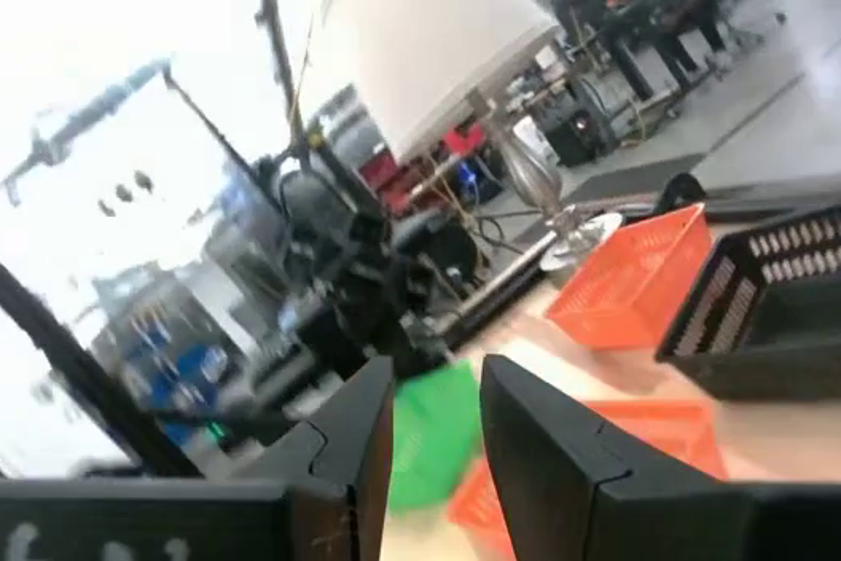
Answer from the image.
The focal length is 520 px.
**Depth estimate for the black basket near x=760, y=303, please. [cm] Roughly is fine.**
41 cm.

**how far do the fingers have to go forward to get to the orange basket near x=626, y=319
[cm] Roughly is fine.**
33 cm.

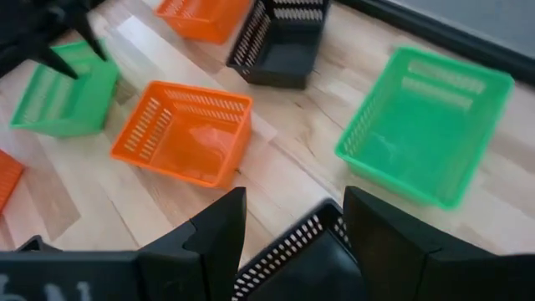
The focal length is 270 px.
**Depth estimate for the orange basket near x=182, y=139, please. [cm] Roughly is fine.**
38 cm.

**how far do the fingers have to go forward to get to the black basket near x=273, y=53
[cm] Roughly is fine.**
34 cm.

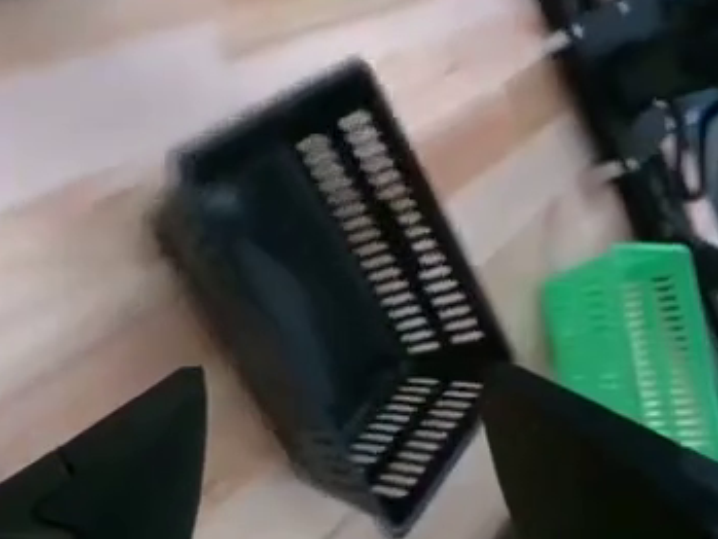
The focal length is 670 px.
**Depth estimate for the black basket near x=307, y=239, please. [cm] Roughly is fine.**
30 cm.

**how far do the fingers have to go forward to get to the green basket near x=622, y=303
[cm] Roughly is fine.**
26 cm.

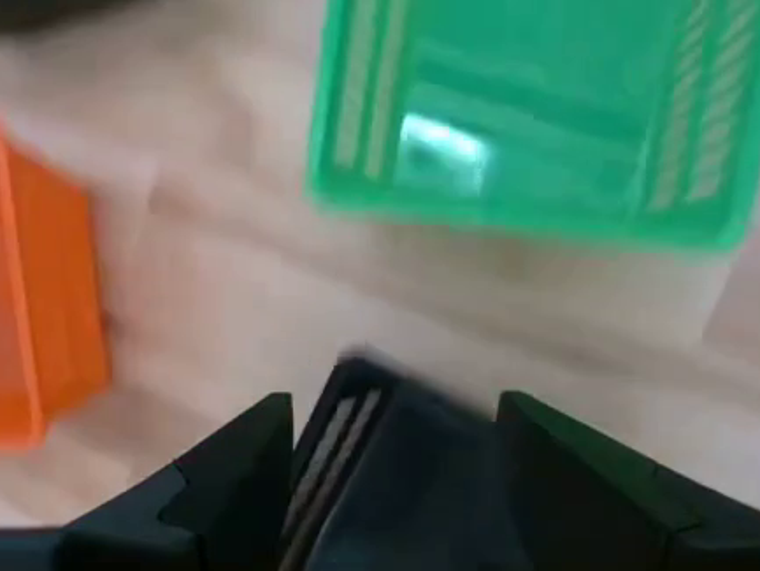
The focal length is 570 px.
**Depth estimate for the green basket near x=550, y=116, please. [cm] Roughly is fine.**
20 cm.

